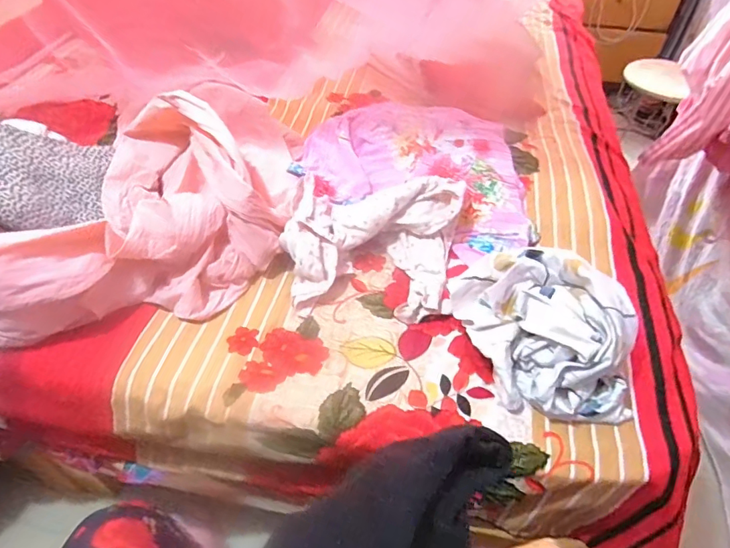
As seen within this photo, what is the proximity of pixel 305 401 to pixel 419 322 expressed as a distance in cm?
17.7

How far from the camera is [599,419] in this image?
0.526 m

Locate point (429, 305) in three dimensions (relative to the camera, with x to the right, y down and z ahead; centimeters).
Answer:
(8.3, 4.0, 60.6)

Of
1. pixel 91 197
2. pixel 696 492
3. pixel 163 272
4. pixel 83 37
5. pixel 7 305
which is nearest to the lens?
pixel 7 305

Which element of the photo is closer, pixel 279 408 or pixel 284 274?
pixel 279 408

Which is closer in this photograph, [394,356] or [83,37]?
[394,356]

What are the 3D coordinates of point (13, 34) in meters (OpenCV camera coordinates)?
(-0.802, -0.546, 1.080)

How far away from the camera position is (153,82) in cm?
86.1

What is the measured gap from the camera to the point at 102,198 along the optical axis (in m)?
0.700

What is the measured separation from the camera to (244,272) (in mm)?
646

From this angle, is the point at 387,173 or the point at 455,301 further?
the point at 387,173

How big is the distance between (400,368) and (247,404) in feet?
0.605

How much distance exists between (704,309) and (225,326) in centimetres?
100.4

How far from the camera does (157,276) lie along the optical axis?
2.067 feet

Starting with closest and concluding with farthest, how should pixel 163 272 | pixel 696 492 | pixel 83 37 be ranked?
pixel 163 272
pixel 696 492
pixel 83 37

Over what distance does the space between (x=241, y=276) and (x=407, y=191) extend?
10.16 inches

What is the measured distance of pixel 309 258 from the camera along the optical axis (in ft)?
2.036

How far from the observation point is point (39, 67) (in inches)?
40.77

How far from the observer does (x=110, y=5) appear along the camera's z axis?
93.5 cm

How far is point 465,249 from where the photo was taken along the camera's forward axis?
0.644 metres

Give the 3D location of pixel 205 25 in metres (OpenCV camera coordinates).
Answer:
(-0.335, -0.522, 0.994)

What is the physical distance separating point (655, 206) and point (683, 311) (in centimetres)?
31.8

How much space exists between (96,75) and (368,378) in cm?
86.6
